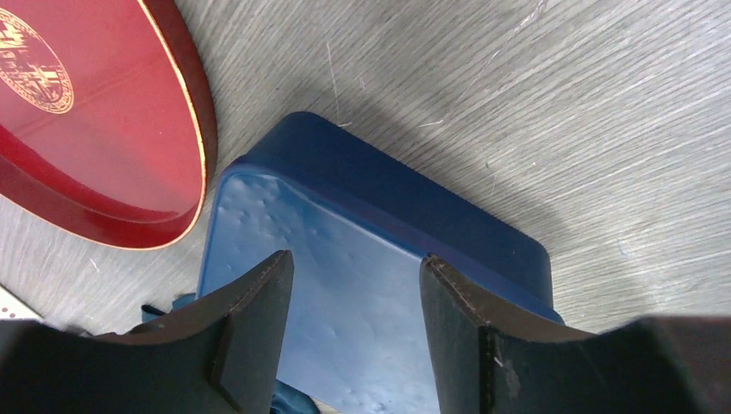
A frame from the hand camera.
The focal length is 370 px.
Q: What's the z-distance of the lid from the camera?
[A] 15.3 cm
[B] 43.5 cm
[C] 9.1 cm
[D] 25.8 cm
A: D
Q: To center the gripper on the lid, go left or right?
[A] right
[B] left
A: B
